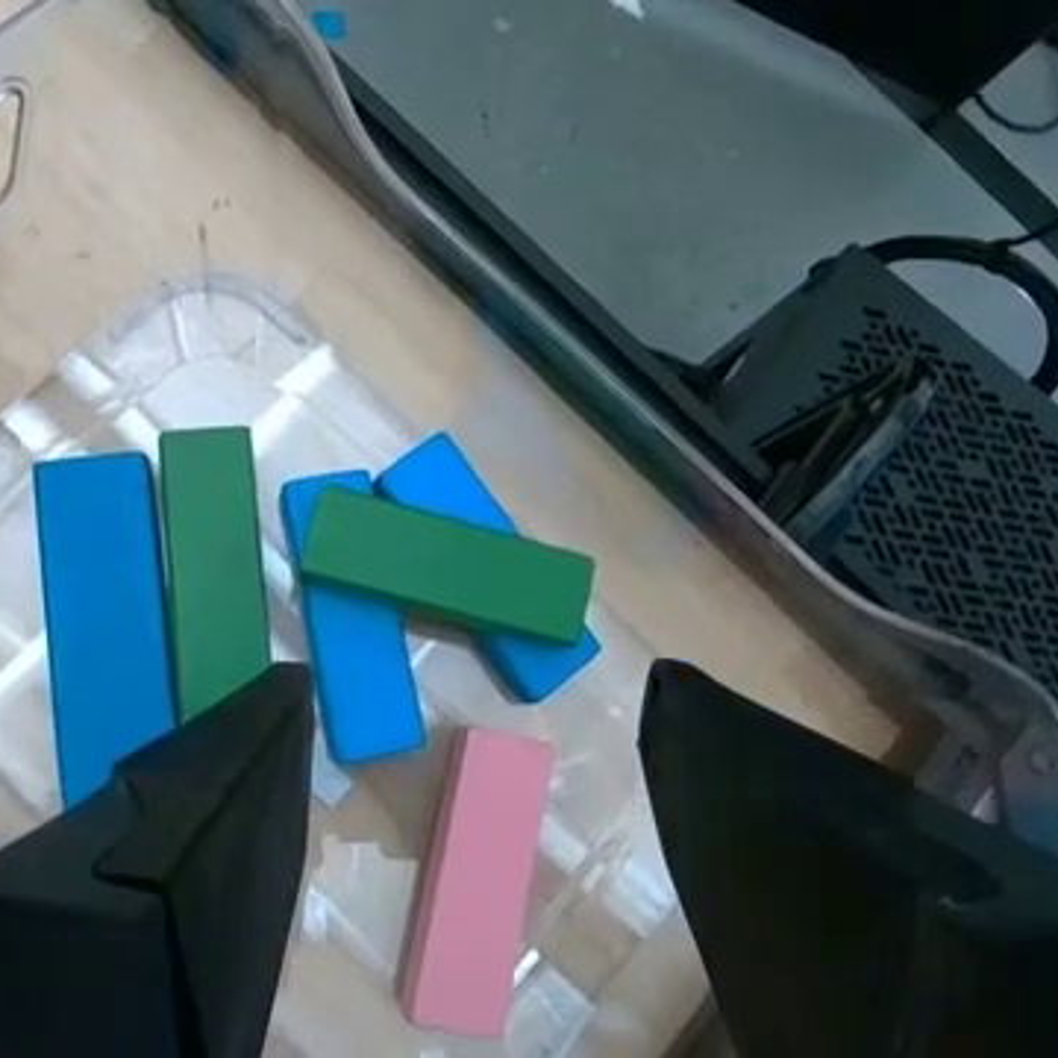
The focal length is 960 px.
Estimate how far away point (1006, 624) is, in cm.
60.1
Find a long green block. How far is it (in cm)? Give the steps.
Position in the image: (492, 583)
Opposite edges: (309, 531), (584, 606)
Span in the image = √((584 − 309)² + (606 − 531)²) = 285 px
True span ≈ 7.3 cm
Depth = focal length × true span / span in the image = 960 × 7.3 / 285 = 24.6 cm
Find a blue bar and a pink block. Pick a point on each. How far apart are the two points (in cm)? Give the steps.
Blue bar: pixel (98, 548), depth ≈ 24.2 cm
Pink block: pixel (471, 906), depth ≈ 24.2 cm
Difference across the image ≈ 13.2 cm
Depth difference = 24.2 − 24.2 = 0.0 cm
Total distance = √(difference across the image² + depth difference²) = √(13.2² + 0.0²) = 13.2 cm
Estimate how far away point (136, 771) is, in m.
0.07
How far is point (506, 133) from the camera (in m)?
1.22
